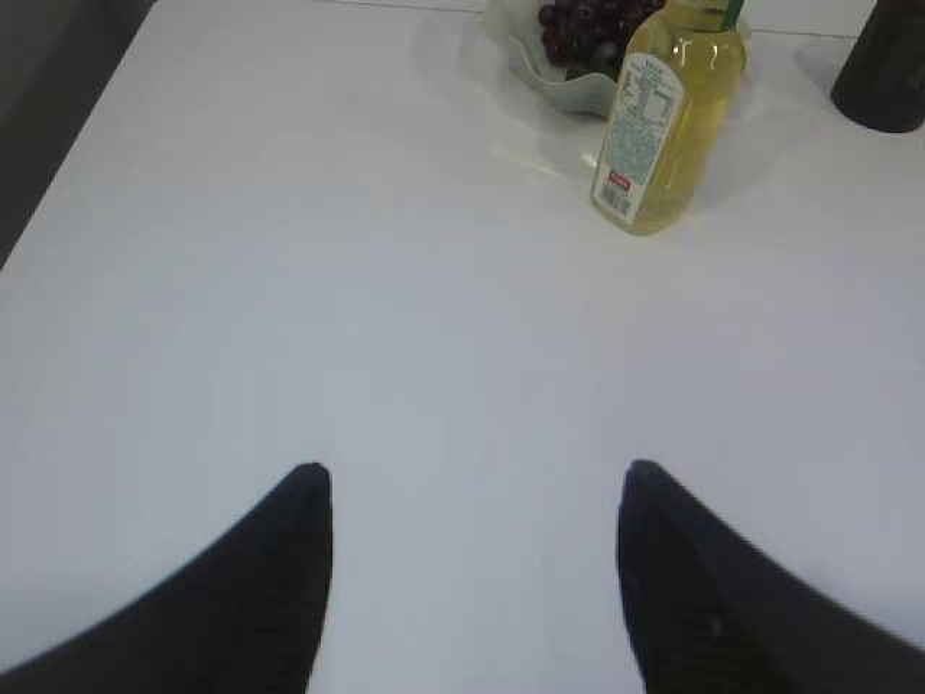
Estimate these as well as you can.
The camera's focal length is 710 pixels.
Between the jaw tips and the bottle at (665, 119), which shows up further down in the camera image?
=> the jaw tips
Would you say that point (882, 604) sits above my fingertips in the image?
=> no
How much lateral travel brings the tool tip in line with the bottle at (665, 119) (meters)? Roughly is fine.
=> right by 0.11
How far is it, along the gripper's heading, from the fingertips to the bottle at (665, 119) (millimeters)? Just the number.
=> 318
